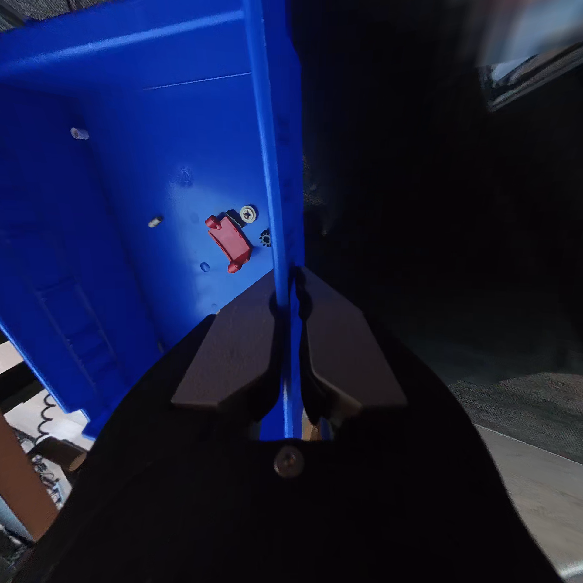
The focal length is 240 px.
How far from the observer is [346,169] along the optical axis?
195mm

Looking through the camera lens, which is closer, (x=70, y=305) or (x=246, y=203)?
(x=246, y=203)

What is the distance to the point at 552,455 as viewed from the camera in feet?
2.858

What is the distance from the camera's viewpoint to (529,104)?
149 mm

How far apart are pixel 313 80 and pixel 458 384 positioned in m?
0.999

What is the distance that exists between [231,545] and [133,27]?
0.180m

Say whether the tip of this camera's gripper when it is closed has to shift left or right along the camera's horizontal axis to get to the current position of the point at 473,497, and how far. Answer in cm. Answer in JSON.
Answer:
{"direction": "right", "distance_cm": 3.6}

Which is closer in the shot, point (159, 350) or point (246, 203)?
point (246, 203)

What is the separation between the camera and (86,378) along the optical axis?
22.5 centimetres

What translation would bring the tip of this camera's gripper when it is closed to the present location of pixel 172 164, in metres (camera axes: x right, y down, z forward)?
(-0.090, -0.082, 0.034)

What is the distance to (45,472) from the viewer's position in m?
0.356

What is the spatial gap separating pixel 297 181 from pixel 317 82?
0.342 ft

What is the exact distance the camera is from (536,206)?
16.5 centimetres

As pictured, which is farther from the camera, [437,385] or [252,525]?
[437,385]

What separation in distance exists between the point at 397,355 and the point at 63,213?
260mm

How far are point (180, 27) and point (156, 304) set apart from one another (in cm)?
22.9

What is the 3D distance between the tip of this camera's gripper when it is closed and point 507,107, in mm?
168

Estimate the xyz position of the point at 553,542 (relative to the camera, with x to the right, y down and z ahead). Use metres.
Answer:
(1.142, 1.094, 1.067)

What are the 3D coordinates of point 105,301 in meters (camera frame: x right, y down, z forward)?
(-0.179, 0.009, 0.235)

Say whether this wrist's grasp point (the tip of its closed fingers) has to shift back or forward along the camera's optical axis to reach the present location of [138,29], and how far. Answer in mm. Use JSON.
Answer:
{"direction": "back", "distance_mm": 46}

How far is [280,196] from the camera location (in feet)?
0.299

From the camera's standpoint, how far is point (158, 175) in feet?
0.635

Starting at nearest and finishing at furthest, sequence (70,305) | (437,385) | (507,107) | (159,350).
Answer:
(437,385) → (507,107) → (70,305) → (159,350)

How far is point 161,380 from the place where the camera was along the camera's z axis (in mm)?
70

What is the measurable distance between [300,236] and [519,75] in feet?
0.520

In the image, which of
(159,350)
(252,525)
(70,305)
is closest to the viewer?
(252,525)

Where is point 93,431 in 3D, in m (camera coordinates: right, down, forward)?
(-0.182, 0.129, 0.225)
